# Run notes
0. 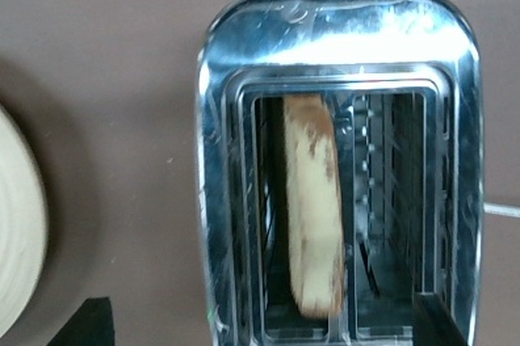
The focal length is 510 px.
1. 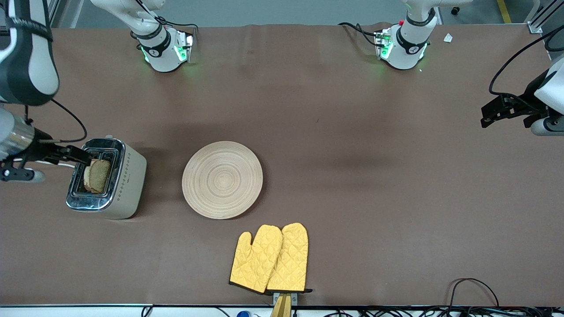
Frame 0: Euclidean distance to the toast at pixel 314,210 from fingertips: 7.6 cm.
